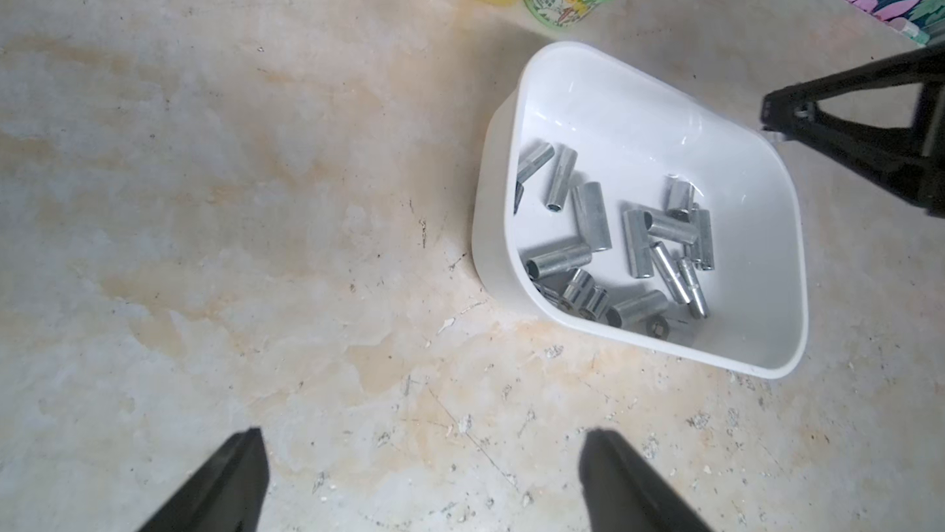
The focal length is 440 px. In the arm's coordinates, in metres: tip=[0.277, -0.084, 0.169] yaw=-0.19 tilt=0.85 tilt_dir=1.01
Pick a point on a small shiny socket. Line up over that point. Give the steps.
Small shiny socket: at (586, 195)
Spot straight below the gripper: (322, 392)
Gap right in the image ≈ 0.177 m
Gap up in the image ≈ 0.122 m
Image right, in the arm's axes = (cos(yaw), sin(yaw)) = (cos(-0.19), sin(-0.19)) = (0.982, -0.189)
Image up, in the arm's axes = (-sin(yaw), cos(yaw)) = (0.189, 0.982)
Move = gap right · image right + gap up · image up = 0.177 · (0.982, -0.189) + 0.122 · (0.189, 0.982) = (0.197, 0.086) m
Target = tip + move = (0.277, -0.084) + (0.197, 0.086) = (0.474, 0.002) m
Distance to move = √(0.197² + 0.086²) = 0.215 m
Already lined up (within 0.02 m)? 0.215 ≥ 0.02, so no
